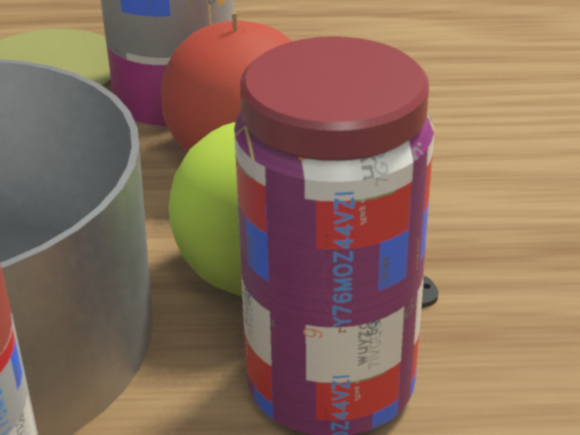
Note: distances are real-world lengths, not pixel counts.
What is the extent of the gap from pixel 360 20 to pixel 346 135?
16.15 inches

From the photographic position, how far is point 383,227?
0.376m

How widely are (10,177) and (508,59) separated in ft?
1.088

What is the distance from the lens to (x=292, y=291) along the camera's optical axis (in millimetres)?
392

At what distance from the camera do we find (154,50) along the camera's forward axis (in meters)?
0.608

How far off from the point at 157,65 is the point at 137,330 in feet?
0.668

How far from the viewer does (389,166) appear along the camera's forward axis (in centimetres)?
36.4

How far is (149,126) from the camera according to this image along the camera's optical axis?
63.7 centimetres

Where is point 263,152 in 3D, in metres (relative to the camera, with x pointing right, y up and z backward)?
(-0.009, 0.022, -0.370)

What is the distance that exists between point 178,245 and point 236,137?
11.9 centimetres

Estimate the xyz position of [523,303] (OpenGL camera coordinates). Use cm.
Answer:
(10.8, -4.0, -50.4)

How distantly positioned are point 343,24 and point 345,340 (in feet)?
1.259

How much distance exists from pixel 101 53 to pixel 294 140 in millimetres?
377

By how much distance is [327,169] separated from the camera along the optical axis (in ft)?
1.183

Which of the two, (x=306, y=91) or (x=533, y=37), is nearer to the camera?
(x=306, y=91)

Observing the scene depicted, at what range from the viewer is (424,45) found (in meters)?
0.715

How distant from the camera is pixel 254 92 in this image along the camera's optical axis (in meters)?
0.368

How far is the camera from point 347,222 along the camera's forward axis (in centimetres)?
37.0

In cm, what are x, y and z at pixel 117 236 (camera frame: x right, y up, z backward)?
(-6.7, -0.8, -42.1)

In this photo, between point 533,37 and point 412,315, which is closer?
point 412,315

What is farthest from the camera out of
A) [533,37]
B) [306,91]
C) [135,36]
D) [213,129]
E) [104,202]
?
[533,37]

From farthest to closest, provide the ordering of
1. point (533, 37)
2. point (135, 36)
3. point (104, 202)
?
point (533, 37) > point (135, 36) > point (104, 202)

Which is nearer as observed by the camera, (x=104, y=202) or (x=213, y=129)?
(x=104, y=202)
